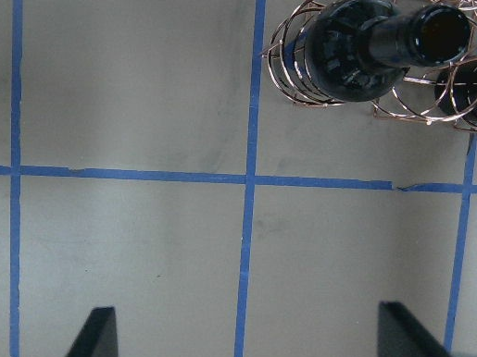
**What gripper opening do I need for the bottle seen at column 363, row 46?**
58 mm

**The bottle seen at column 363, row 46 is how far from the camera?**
253 mm

